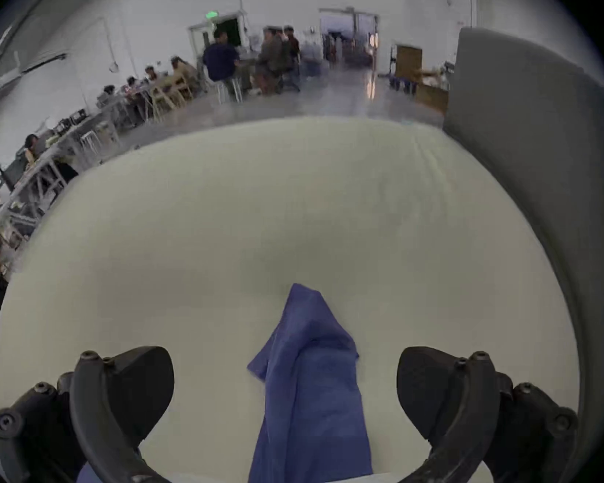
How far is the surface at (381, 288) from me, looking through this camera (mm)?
Around 275 mm.
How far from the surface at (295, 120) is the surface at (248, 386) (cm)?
Around 78.7 cm.
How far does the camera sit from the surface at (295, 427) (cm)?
Roughly 16.2 cm from the viewpoint.
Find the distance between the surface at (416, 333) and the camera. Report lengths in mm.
Its depth is about 231 mm.
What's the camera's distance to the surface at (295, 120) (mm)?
About 687 mm from the camera.
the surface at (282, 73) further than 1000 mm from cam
Yes.
